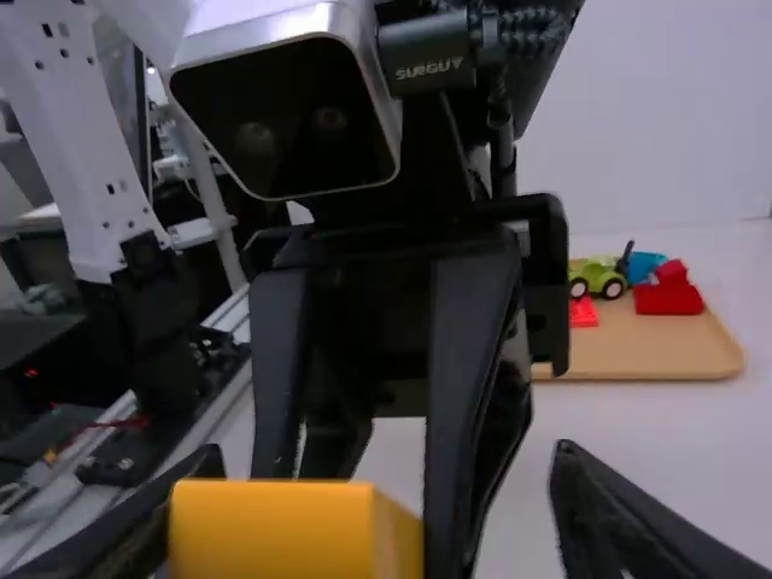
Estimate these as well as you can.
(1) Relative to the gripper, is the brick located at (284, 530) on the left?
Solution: Yes.
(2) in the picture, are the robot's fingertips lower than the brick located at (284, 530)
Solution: No.
